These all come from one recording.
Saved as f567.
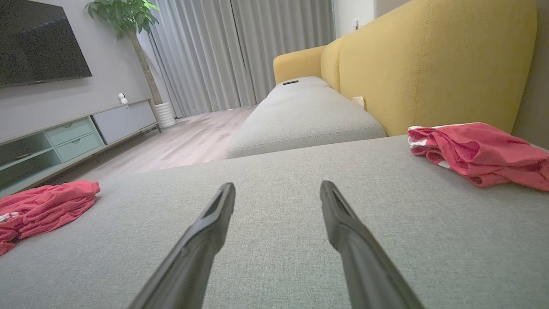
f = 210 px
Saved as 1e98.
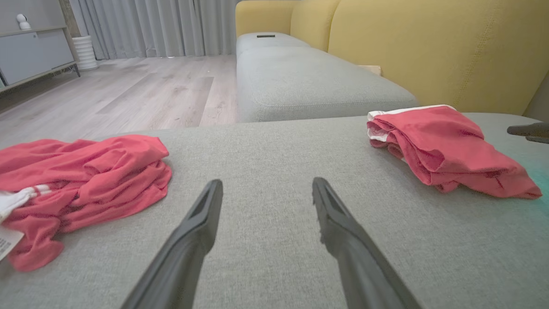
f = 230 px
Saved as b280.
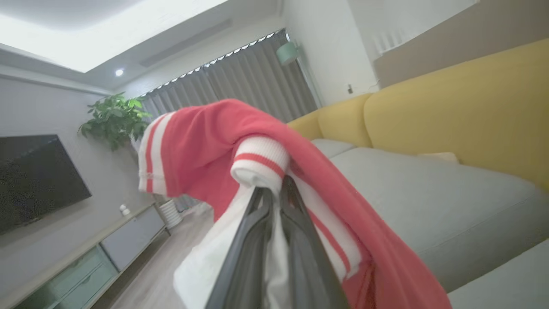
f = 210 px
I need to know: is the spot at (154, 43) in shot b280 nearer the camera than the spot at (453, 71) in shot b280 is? Nope.
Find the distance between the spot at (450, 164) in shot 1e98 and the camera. 0.23 metres.
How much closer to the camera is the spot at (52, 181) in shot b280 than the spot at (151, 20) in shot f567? 1.10 metres.
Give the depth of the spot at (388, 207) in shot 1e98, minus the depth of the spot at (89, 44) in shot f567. -2.20 metres.
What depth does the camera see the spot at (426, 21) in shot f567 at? 0.49 metres.
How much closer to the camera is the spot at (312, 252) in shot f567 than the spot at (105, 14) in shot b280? 1.85 metres.
